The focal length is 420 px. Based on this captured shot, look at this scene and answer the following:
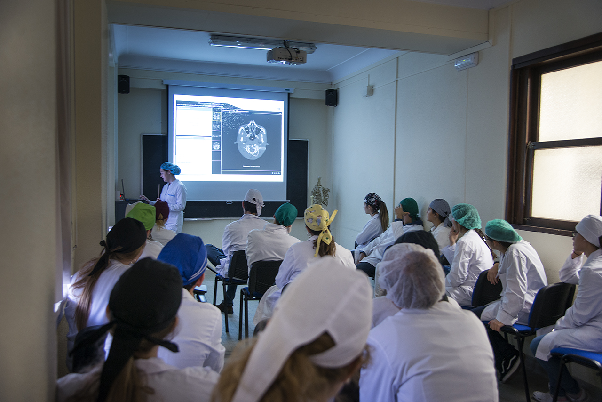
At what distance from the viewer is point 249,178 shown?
6.92m

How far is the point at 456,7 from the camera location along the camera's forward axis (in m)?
3.74

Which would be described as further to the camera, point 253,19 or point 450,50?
point 450,50

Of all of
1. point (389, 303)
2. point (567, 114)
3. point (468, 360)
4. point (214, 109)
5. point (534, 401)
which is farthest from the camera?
point (214, 109)

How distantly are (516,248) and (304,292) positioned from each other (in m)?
2.65

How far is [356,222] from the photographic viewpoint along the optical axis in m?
6.59

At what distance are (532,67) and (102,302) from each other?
3.72 metres

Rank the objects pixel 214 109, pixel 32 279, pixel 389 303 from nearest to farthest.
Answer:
pixel 32 279
pixel 389 303
pixel 214 109

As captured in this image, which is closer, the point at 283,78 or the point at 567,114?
the point at 567,114

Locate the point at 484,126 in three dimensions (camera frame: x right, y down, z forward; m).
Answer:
(1.76, -0.71, 4.00)

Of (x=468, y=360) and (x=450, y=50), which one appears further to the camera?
(x=450, y=50)

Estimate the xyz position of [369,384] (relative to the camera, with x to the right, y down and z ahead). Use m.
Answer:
(0.24, 0.65, 1.47)

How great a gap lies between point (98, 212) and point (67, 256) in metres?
1.37

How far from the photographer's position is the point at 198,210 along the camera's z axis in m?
6.67

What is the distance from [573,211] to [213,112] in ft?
16.8

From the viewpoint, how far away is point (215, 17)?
338 centimetres

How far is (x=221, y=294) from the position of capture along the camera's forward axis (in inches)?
206

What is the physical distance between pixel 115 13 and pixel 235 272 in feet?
7.72

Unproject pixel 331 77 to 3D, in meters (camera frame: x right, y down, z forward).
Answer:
(0.53, -2.16, 7.30)

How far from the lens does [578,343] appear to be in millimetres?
2383

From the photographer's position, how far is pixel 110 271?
1.82m

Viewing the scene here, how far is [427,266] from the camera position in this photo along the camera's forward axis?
4.87 ft

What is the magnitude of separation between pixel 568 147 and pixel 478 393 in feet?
8.91
